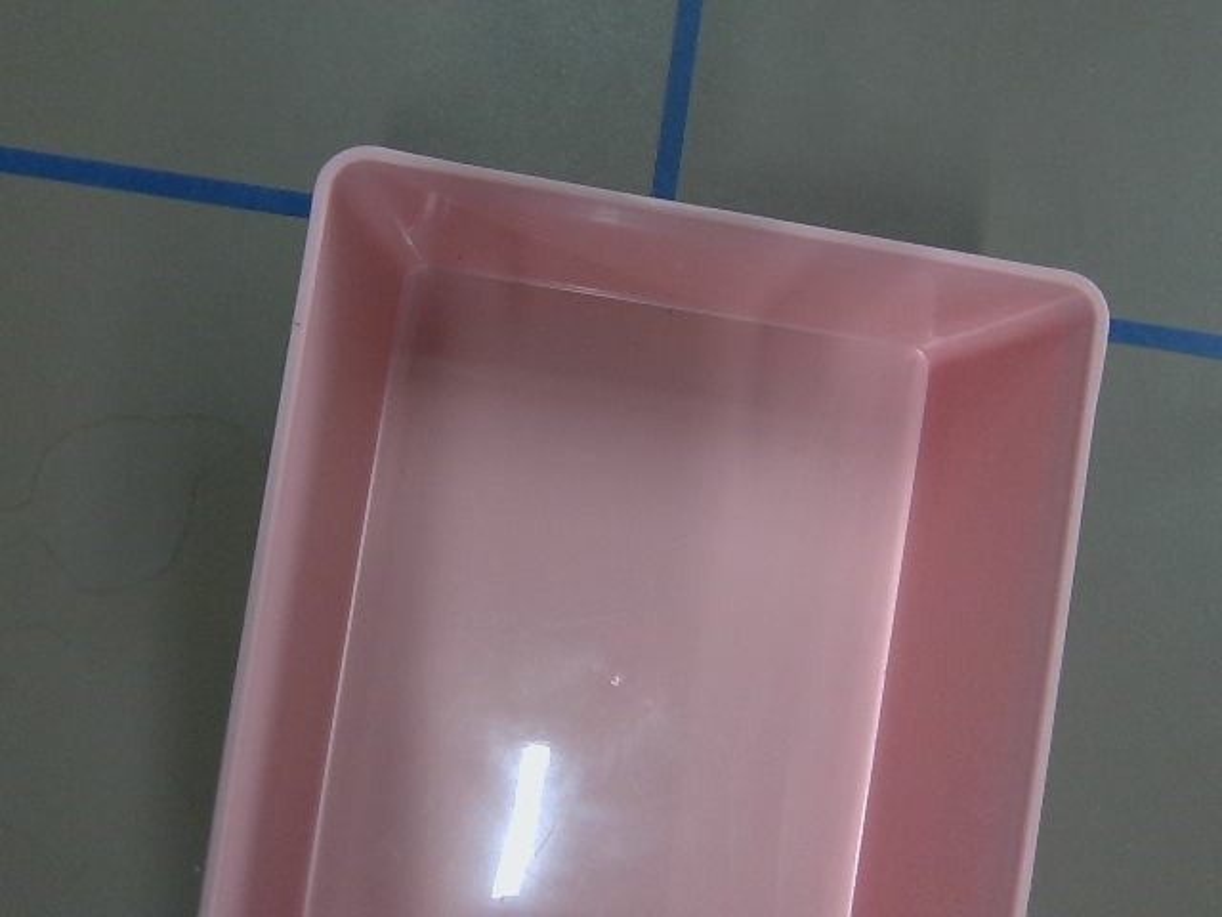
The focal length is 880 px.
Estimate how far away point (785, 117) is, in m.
0.37
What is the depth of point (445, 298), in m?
0.36
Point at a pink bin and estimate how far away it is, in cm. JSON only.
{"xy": [650, 610], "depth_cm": 36.5}
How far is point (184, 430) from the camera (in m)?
0.35
